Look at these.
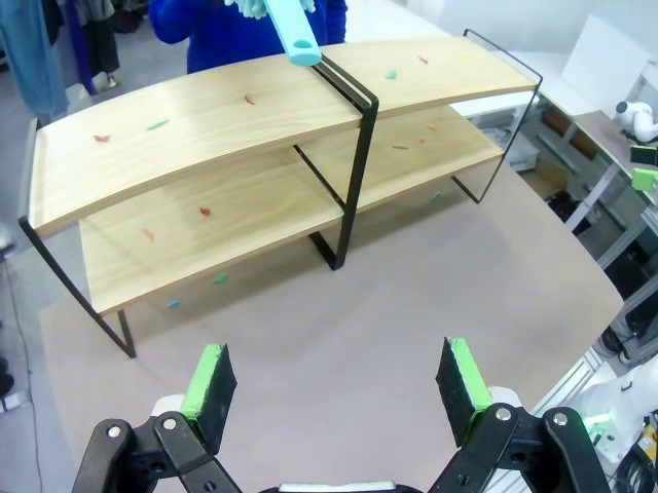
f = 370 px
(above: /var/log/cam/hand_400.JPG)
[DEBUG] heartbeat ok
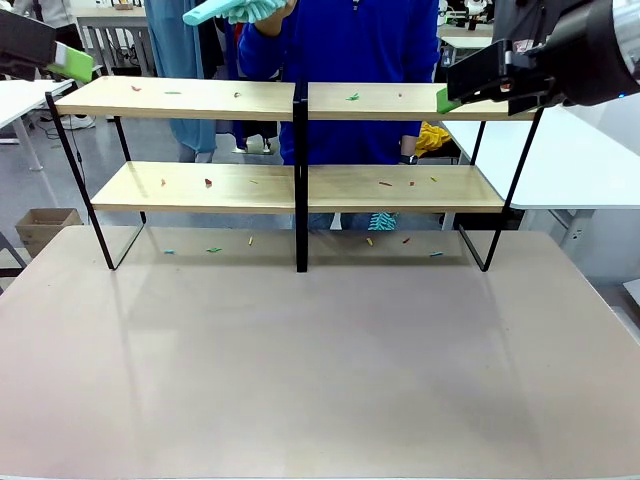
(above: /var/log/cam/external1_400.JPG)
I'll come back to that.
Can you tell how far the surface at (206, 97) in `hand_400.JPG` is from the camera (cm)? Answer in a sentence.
The range from the camera to the surface at (206, 97) in `hand_400.JPG` is 42.3cm.

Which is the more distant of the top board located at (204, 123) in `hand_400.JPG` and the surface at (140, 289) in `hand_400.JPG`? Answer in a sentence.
Depth comparison of the top board located at (204, 123) in `hand_400.JPG` and the surface at (140, 289) in `hand_400.JPG`: the farther is the surface at (140, 289) in `hand_400.JPG`.

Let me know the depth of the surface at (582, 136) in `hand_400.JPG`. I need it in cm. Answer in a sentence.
The distance between the lens and the surface at (582, 136) in `hand_400.JPG` is 252.8cm.

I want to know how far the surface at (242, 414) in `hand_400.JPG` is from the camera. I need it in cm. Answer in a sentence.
The estimated depth of the surface at (242, 414) in `hand_400.JPG` from the camera is 53.6cm.

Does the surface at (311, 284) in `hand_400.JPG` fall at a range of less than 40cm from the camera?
Nope

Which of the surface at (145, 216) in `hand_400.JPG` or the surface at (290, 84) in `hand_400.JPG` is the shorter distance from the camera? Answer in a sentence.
For the surface at (145, 216) in `hand_400.JPG` versus the surface at (290, 84) in `hand_400.JPG`, closer to the camera is the surface at (290, 84) in `hand_400.JPG`.

